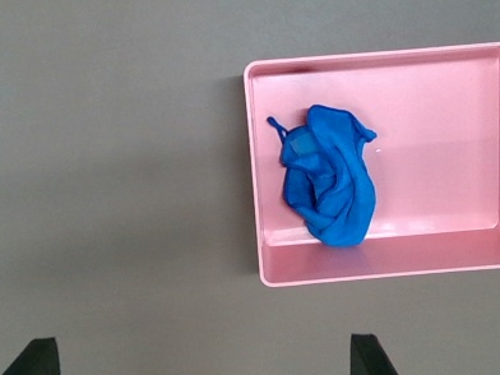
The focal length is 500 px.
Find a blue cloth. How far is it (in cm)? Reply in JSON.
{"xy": [327, 188], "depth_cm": 58.6}
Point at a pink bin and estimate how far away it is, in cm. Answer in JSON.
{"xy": [462, 157], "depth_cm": 61.2}
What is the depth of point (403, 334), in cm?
65.5
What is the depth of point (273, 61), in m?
0.50
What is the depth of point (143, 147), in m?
0.61
